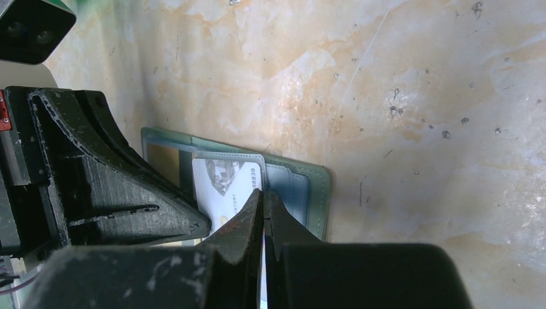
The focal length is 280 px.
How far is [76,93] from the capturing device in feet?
0.56

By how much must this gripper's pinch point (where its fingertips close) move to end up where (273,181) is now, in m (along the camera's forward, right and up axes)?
(0.005, 0.004, 0.006)

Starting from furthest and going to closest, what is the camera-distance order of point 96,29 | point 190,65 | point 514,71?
point 96,29, point 190,65, point 514,71

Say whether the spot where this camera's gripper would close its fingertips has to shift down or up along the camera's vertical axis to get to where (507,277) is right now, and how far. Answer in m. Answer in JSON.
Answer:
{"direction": "down", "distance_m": 0.024}

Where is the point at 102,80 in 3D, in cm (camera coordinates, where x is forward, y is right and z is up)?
(25.0, -15.5, 6.9)

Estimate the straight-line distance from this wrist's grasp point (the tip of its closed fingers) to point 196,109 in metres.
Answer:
0.08

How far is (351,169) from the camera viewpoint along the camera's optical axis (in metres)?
0.13

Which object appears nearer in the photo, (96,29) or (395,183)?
(395,183)

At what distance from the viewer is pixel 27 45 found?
160mm

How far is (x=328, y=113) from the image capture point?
129mm

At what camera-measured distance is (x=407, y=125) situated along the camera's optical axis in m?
0.11

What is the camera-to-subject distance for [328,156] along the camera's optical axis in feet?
0.44

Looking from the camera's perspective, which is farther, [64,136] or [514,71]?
[64,136]

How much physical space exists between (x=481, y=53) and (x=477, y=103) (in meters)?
0.02

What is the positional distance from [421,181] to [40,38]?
0.22 m

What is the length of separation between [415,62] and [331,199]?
0.07 metres

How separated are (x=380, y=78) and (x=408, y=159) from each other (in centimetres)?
3.5

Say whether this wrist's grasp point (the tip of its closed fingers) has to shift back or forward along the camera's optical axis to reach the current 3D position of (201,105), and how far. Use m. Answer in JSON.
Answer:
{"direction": "forward", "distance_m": 0.030}

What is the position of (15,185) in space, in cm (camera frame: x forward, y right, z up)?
(14.4, -13.5, -1.5)

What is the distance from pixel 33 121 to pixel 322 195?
0.16m

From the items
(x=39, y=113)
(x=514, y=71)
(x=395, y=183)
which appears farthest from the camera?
(x=39, y=113)

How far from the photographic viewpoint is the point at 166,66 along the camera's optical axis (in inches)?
7.55

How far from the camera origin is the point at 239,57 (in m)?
0.15

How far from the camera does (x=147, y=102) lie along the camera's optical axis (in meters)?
0.21

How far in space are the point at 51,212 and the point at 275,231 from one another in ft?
0.47

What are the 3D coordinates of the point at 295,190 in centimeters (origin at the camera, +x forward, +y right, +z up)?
(14.7, 1.2, -1.8)

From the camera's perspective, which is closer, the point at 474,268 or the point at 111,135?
the point at 474,268
